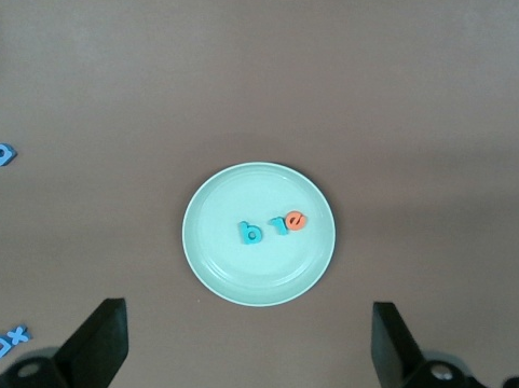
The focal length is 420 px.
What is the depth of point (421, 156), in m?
0.546
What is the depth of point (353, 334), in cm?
59.5
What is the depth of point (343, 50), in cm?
52.1
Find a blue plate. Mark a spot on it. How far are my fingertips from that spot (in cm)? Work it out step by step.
Where the fingertips would meet: pixel (253, 310), depth ≈ 16.4 cm
Blue plate: pixel (258, 262), depth ≈ 57.0 cm
Forward = object depth - fingertip depth = 57.0 - 16.4 = 40.6 cm
Right of the fingertips ≈ -2.0 cm
Down from the fingertips ≈ 8.1 cm
Distance = sqrt(forward^2 + right^2 + down^2) = sqrt(40.6^2 + (-2.0)^2 + 8.1^2) = 41.4 cm
